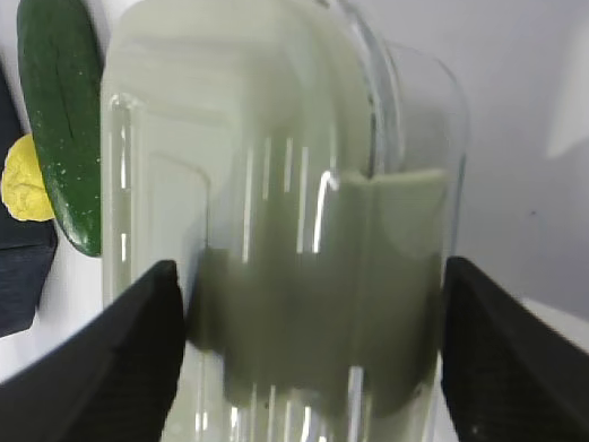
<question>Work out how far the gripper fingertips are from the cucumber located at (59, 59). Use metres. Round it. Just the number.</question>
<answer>0.23</answer>
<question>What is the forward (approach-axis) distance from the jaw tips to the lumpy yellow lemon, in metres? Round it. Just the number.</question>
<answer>0.20</answer>
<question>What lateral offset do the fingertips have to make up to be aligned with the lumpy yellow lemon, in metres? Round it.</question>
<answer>left by 0.16</answer>
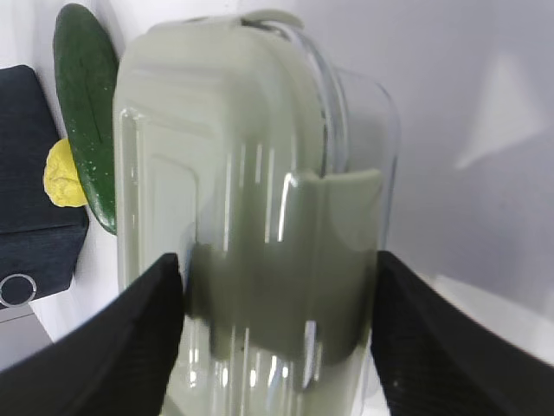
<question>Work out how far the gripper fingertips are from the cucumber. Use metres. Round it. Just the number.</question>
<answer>0.23</answer>
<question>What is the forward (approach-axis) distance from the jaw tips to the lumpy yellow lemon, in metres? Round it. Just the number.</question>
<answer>0.19</answer>
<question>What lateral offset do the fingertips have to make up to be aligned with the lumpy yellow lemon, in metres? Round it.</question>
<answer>left by 0.15</answer>
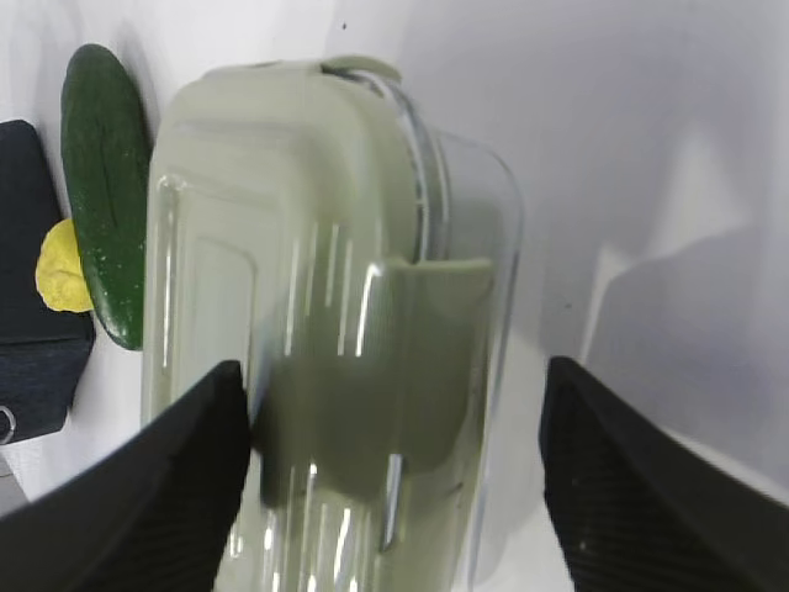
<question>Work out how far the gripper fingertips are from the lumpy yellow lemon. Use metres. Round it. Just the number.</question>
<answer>0.28</answer>
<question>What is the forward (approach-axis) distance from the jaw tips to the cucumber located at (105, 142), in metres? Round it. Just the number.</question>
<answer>0.20</answer>
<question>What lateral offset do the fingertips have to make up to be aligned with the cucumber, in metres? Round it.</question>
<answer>left by 0.14</answer>
